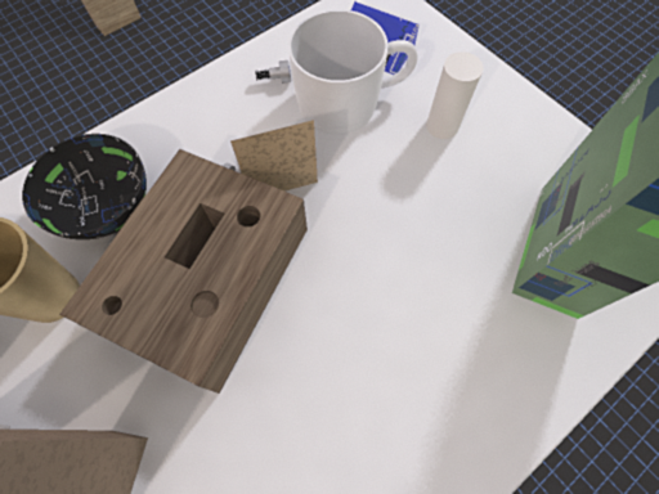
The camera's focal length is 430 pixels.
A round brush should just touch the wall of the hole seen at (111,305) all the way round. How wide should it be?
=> 1.5 cm
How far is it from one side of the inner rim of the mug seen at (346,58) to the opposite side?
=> 8.6 cm
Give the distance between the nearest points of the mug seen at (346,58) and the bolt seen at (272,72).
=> 1.2 cm
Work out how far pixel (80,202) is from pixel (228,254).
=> 18.7 cm
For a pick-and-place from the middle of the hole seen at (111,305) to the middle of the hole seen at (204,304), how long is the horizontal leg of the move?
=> 6.8 cm
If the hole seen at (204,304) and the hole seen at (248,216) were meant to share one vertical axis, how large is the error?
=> 7.7 cm
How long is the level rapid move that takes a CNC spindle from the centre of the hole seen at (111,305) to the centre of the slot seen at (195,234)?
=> 7.8 cm
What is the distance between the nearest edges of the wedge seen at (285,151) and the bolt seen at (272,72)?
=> 8.2 cm
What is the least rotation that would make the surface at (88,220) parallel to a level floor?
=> 0°
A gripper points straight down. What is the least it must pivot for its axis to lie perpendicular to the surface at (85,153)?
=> 67°
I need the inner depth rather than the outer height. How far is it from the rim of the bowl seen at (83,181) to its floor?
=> 4.2 cm
